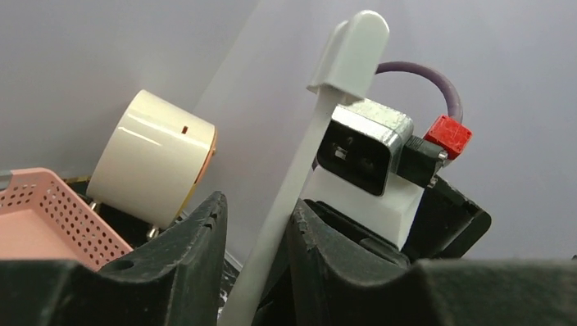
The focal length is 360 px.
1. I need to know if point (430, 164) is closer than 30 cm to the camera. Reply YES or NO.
YES
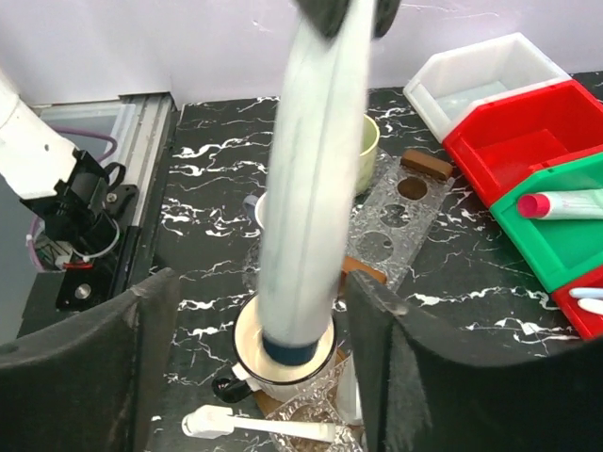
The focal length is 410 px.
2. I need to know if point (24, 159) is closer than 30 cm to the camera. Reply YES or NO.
NO
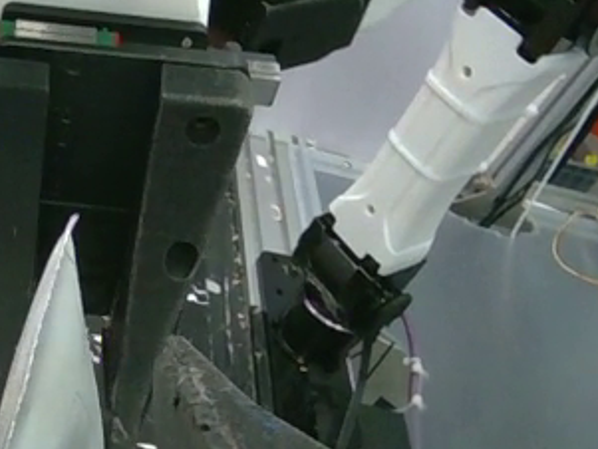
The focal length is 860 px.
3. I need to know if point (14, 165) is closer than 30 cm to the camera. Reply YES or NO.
YES
